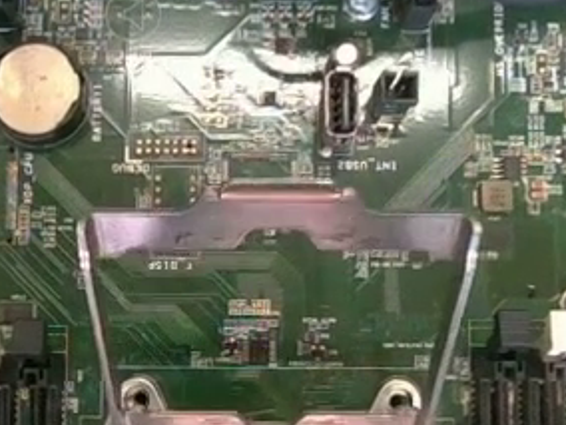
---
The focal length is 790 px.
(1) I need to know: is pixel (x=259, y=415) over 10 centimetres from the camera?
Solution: Yes.
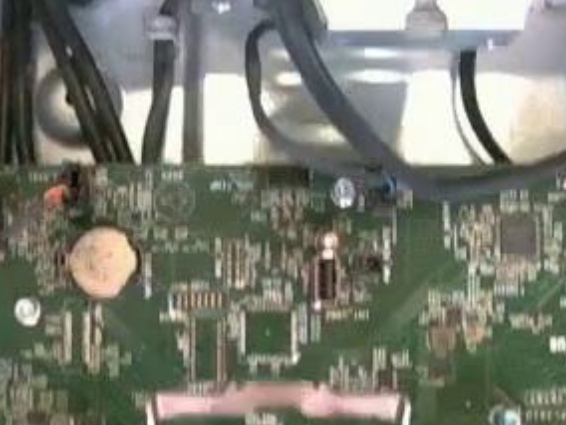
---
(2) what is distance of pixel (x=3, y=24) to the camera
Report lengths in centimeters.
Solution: Roughly 25.8 centimetres.
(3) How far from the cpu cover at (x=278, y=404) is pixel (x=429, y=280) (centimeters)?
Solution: Roughly 5.8 centimetres.
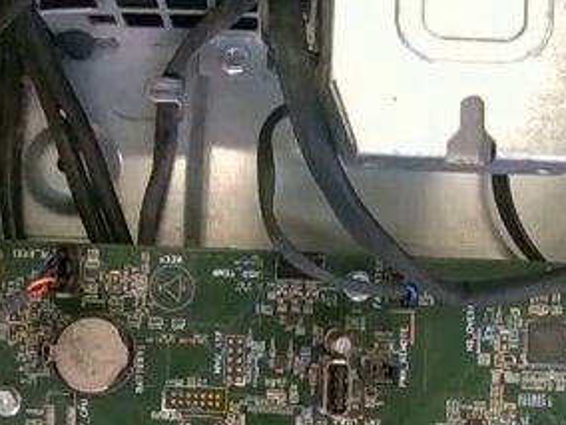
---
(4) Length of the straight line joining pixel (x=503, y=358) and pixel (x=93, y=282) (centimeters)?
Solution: Roughly 11.3 centimetres.
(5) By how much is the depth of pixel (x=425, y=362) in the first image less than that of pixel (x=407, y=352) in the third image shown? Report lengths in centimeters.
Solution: 4.4 centimetres.
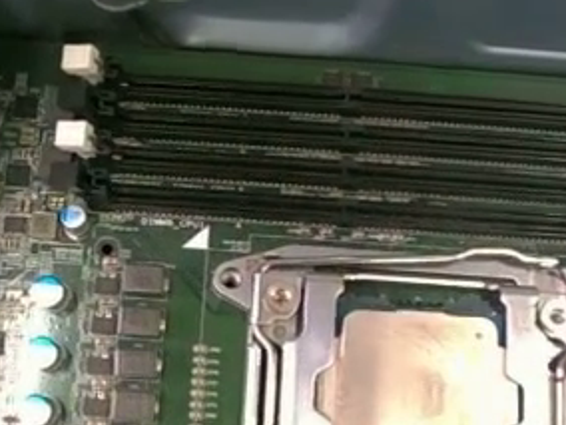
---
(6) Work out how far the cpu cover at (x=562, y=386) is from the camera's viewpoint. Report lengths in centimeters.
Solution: Roughly 19.5 centimetres.
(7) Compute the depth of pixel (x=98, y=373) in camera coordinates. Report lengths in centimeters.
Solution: Roughly 19.0 centimetres.
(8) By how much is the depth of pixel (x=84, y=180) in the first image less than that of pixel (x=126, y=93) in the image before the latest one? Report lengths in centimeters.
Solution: 6.7 centimetres.
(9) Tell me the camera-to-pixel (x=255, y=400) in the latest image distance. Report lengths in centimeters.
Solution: Roughly 18.9 centimetres.
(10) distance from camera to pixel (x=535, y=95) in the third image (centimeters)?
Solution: Roughly 13.9 centimetres.
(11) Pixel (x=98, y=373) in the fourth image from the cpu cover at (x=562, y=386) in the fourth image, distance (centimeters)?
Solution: Roughly 11.4 centimetres.
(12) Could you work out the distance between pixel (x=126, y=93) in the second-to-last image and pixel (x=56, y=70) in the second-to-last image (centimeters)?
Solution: Roughly 2.2 centimetres.
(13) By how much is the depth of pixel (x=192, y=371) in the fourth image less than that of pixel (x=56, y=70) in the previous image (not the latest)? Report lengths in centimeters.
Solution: 3.3 centimetres.
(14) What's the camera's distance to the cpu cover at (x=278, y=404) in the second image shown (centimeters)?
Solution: Roughly 22.8 centimetres.
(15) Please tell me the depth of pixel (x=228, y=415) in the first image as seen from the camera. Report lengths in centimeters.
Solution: Roughly 16.1 centimetres.
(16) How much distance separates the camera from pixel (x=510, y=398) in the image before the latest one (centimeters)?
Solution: Roughly 21.3 centimetres.
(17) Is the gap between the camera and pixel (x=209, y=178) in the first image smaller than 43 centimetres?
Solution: Yes.
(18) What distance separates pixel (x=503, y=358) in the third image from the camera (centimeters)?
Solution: Roughly 21.4 centimetres.
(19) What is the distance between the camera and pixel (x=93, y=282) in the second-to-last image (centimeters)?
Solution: Roughly 21.3 centimetres.
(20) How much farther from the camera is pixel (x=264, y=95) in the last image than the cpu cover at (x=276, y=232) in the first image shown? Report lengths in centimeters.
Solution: 3.9 centimetres.
